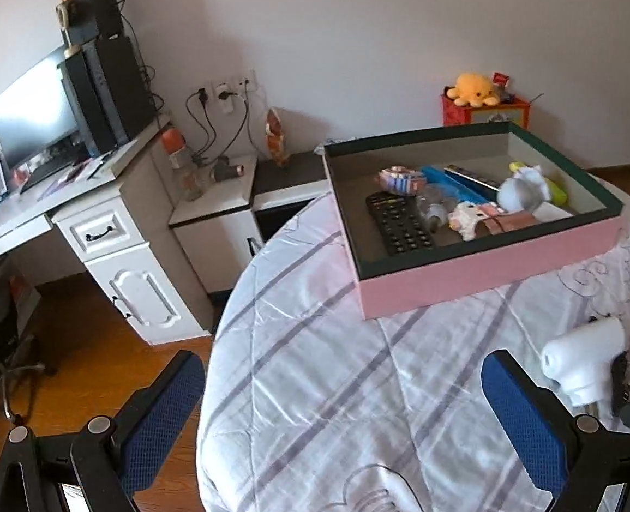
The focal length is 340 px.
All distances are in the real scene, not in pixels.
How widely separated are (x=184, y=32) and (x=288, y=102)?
499mm

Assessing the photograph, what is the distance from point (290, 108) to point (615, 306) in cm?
122.3

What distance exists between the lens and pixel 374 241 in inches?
12.56

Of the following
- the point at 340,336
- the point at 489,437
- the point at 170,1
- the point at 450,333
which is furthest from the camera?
the point at 170,1

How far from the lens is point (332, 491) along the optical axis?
0.165 meters

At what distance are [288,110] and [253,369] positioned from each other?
1.156m

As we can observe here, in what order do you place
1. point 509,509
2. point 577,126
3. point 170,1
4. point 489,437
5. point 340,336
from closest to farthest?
point 509,509
point 489,437
point 340,336
point 170,1
point 577,126

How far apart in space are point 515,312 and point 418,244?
105 mm

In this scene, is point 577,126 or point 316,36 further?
point 577,126

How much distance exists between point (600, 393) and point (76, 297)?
2.100 m

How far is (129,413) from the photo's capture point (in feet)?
0.231

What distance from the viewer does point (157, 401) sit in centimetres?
7.7

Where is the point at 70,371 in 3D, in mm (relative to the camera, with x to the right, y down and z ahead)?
(-1122, 517, 1161)

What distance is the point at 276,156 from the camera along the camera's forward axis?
47.91 inches

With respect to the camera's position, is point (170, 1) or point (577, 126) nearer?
point (170, 1)

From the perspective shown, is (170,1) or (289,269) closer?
(289,269)

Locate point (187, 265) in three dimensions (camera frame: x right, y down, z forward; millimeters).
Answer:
(-454, 33, 1136)

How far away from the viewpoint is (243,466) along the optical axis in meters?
0.187

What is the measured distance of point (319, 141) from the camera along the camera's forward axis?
4.254 ft

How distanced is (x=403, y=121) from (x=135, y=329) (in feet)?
4.377

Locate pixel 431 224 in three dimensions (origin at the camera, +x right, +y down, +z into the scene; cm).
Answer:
(11.2, -3.1, 30.9)

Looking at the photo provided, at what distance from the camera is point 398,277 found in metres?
0.239

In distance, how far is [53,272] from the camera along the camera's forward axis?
1.587m
